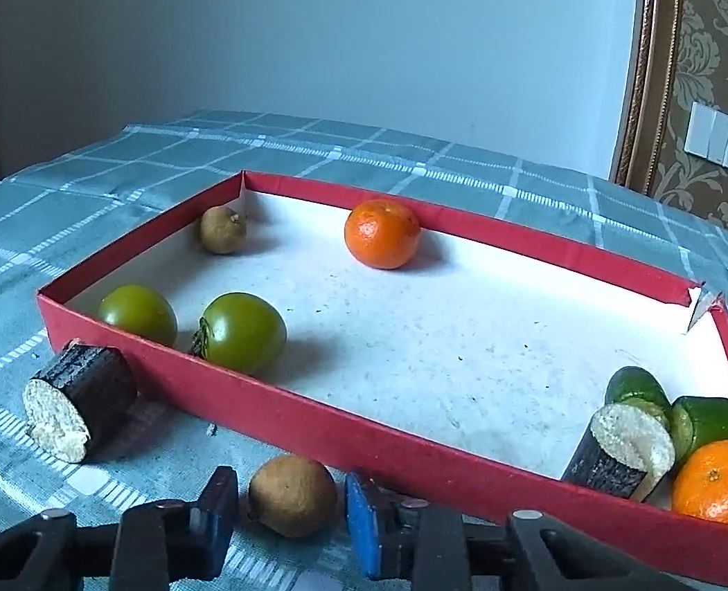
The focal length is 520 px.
From the point at (183, 472), how far is the point at (154, 296)? Measure in inches. Roughly 3.0 inches in a straight line.
From the point at (309, 493), how far is the point at (395, 278)? Measure in inches. Roughly 6.7 inches in a straight line.
From the point at (262, 376), how far is the point at (350, 565)? Measure in inches. Roughly 3.7 inches in a straight line.
